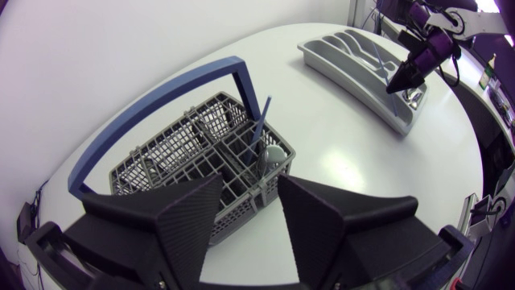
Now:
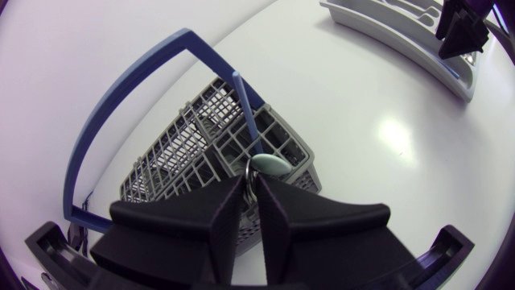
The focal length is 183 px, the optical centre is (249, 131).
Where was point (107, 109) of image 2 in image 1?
[174, 94]
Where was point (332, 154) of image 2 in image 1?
[293, 164]
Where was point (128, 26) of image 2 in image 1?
[127, 21]
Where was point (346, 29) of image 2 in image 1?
[313, 71]
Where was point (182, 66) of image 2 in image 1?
[161, 73]
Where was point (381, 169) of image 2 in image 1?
[331, 178]
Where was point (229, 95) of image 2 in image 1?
[235, 107]
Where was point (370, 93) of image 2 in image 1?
[325, 124]
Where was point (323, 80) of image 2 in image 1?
[290, 109]
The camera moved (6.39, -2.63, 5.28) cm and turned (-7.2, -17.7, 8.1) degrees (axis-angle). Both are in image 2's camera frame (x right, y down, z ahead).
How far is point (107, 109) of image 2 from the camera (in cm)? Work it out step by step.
Same point in image 1: (174, 94)
Lens distortion: too large to triangulate
Estimated depth ≈ 8.4 cm
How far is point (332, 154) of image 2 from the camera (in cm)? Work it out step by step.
Same point in image 1: (293, 164)
Lens distortion: too large to triangulate
Estimated depth ≈ 22.2 cm
